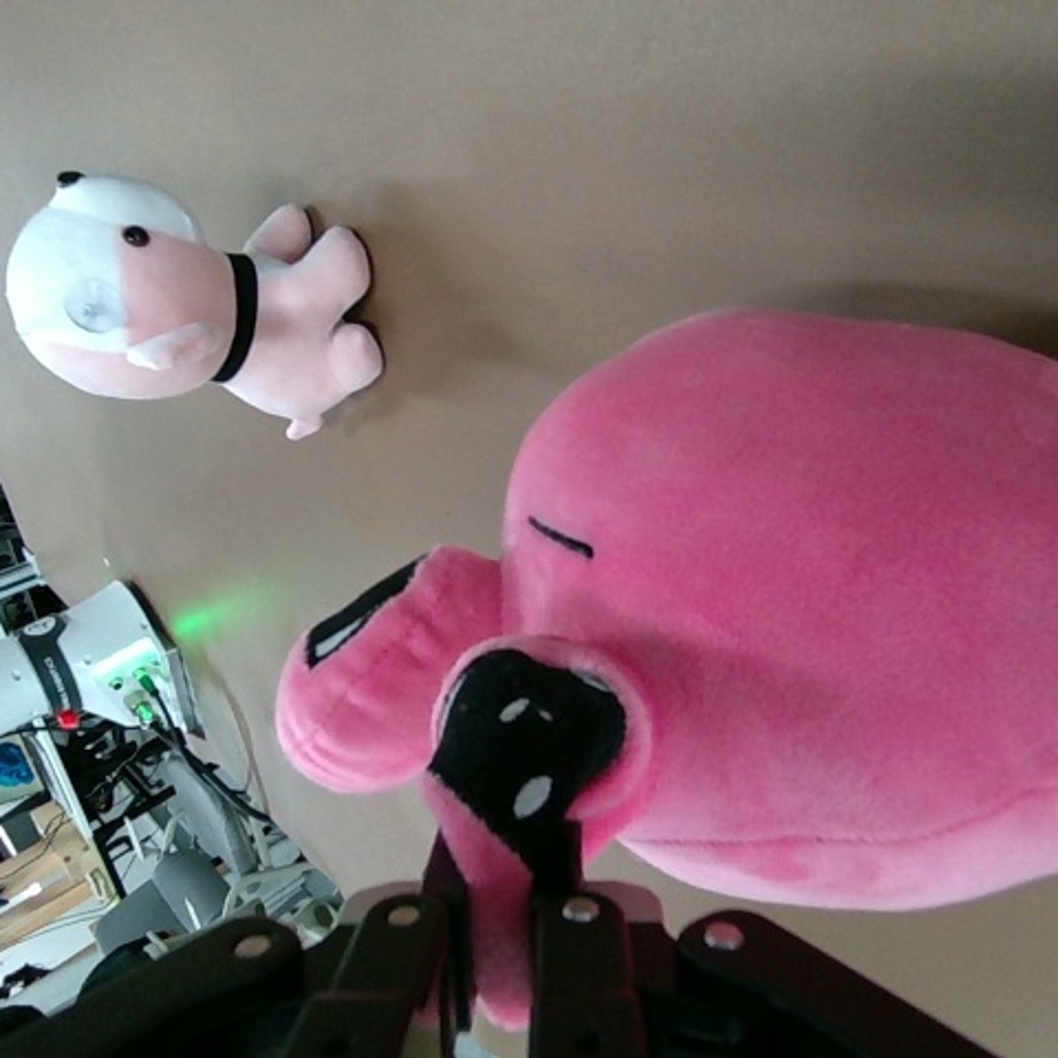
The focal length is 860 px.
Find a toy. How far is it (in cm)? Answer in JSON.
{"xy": [851, 640], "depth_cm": 17.1}
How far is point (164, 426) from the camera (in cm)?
84.5
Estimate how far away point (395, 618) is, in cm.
18.5
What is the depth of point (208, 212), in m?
0.607
